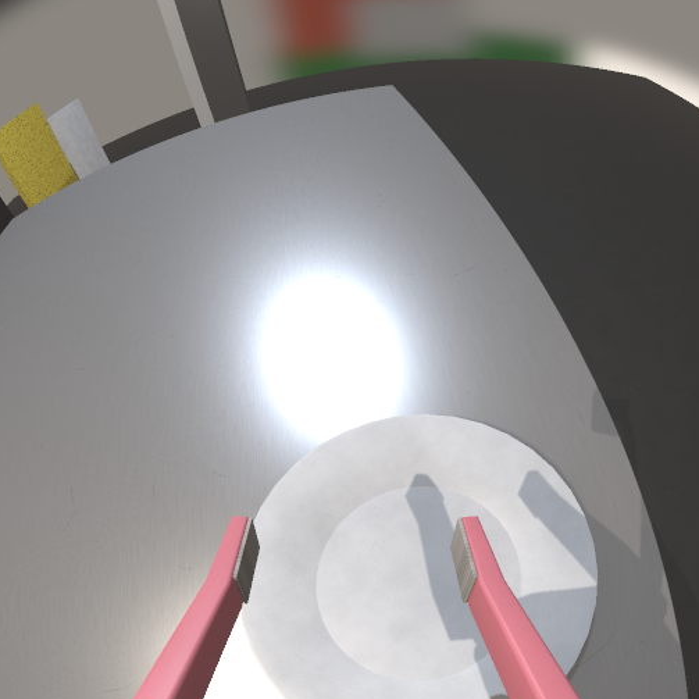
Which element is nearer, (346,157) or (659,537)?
(346,157)

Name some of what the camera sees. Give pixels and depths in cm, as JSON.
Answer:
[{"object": "plate", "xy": [391, 584], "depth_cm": 20.1}]

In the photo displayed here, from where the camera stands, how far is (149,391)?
1.061ft

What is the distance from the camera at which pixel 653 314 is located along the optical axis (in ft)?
3.387

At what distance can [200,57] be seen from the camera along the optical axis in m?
0.926

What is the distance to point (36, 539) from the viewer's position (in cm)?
24.4

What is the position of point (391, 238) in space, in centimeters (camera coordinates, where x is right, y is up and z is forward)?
(4.4, 11.8, 39.4)

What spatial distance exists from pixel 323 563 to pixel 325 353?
0.544 feet

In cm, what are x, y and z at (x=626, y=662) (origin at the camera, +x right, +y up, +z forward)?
(17.4, -19.7, 13.7)

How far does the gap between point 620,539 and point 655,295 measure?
1.335 metres

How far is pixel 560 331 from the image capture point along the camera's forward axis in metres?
0.293

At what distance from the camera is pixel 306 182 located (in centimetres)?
49.9

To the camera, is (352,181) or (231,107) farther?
(231,107)

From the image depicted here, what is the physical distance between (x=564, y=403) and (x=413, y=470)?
0.419 feet

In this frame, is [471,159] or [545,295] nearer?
[545,295]

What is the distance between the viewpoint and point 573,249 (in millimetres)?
1263

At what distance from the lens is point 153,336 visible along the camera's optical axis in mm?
365

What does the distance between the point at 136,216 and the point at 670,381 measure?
1420mm
